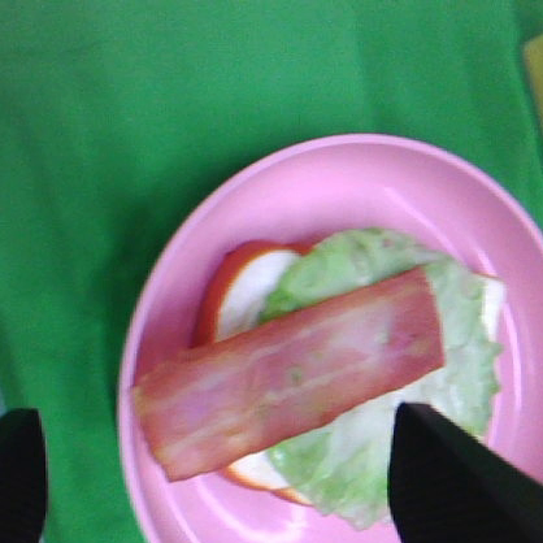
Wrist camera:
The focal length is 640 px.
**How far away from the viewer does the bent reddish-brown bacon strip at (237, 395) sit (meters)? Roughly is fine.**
It's about 0.22 m away.

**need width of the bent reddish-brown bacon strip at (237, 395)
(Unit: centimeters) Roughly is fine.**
Best guess: 4 cm.

